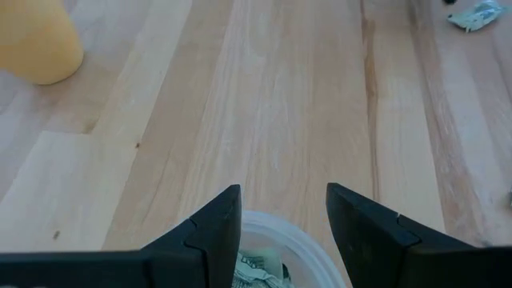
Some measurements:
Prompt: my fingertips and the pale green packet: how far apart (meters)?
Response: 0.291

